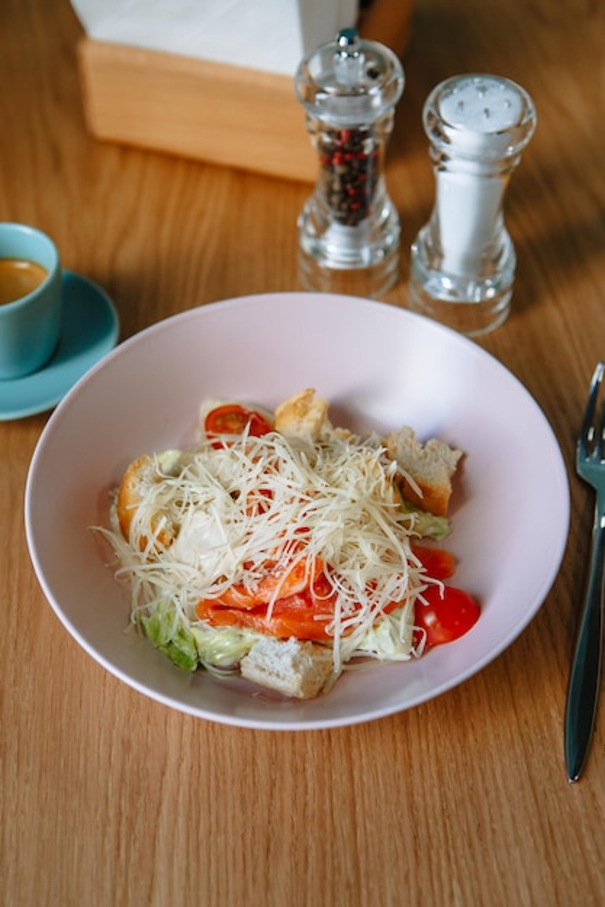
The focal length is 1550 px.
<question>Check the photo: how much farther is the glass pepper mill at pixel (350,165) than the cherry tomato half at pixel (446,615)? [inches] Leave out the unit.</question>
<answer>5.0</answer>
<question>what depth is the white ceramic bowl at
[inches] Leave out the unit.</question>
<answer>27.7</answer>
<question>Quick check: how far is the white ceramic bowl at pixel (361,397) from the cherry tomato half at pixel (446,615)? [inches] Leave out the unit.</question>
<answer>5.3</answer>
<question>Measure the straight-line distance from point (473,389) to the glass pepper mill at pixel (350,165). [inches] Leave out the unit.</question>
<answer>5.2</answer>
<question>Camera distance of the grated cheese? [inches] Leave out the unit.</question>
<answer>24.1</answer>
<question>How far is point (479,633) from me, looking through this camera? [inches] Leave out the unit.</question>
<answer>23.5</answer>
